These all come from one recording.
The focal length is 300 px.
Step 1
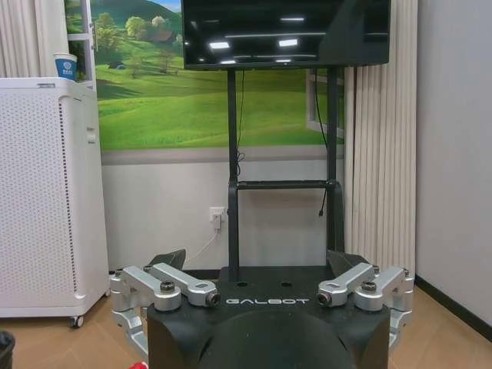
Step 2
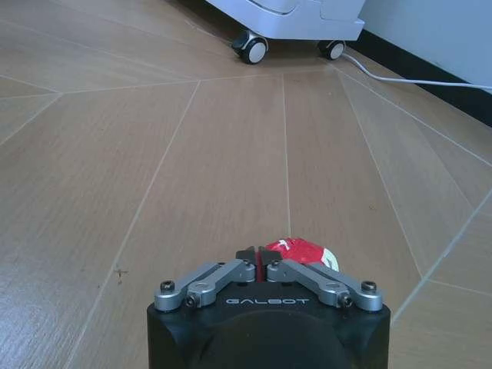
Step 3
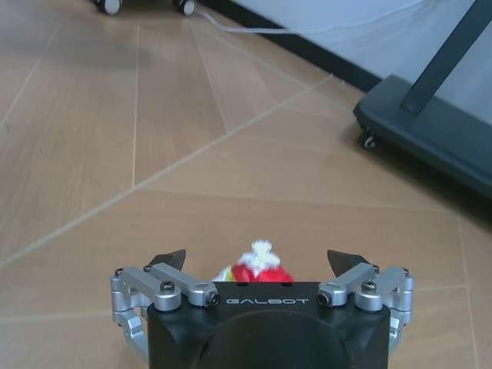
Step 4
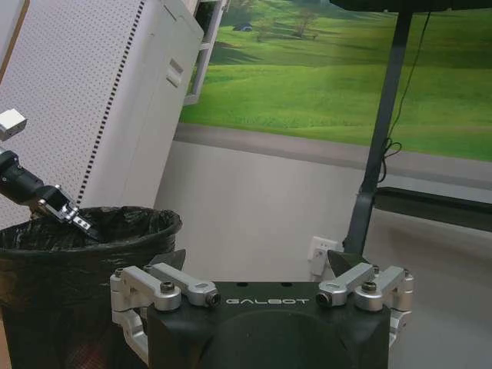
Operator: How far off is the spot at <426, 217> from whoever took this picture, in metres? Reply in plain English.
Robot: It's roughly 0.85 m from the lens.
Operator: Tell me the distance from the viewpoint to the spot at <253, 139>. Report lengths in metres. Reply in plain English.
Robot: Somewhere near 1.18 m.
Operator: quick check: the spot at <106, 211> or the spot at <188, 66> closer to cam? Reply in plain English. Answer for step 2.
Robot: The spot at <106, 211> is the nearer one.
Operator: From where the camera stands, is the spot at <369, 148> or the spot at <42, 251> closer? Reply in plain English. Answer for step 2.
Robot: The spot at <42, 251> is closest.
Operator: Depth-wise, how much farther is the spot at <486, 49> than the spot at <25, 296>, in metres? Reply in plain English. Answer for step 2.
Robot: 0.49 m.
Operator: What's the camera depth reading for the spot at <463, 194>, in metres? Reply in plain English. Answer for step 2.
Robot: I'd estimate 0.44 m.
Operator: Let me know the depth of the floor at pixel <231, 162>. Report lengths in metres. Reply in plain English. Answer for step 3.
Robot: Roughly 0.43 m from the viewpoint.
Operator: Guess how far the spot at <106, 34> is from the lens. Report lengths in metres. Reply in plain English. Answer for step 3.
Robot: It's about 0.61 m away.
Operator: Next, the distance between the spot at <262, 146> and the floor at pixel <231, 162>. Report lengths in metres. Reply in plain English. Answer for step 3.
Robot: Around 0.08 m.
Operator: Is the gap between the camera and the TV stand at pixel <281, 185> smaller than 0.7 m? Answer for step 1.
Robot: no
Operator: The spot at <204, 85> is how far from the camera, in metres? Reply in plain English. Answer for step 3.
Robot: It's 0.59 m away.
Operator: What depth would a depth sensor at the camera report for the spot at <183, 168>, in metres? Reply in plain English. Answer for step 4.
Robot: Estimated at 1.28 m.
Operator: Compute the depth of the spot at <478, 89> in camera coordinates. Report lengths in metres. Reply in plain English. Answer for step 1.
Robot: Its depth is about 1.19 m.
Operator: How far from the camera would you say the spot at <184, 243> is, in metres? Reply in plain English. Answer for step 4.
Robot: Maybe 1.21 m.
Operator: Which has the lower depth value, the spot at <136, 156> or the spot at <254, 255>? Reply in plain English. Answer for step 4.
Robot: Going with the spot at <136, 156>.
